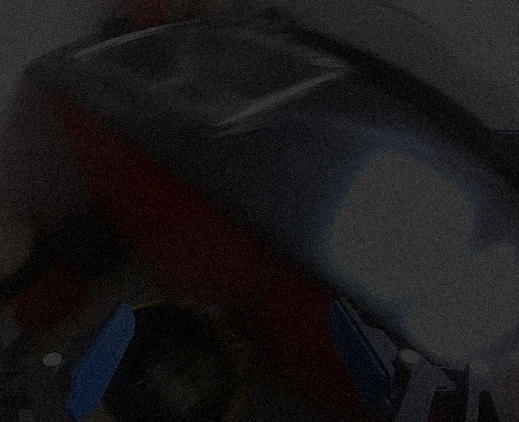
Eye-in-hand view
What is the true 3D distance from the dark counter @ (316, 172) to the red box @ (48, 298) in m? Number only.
0.882
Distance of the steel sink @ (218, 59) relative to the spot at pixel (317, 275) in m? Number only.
0.607
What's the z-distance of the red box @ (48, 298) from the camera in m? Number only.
0.653
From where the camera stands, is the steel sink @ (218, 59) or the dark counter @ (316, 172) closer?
dark counter
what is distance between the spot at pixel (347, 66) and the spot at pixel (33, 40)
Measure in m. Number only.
0.776
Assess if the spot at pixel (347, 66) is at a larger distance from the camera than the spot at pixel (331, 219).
yes
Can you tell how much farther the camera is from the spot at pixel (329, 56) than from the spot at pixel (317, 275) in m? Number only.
0.300
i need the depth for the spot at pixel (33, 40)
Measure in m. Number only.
0.427
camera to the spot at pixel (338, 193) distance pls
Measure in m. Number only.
0.239
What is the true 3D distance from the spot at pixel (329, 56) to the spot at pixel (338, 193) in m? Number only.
0.401
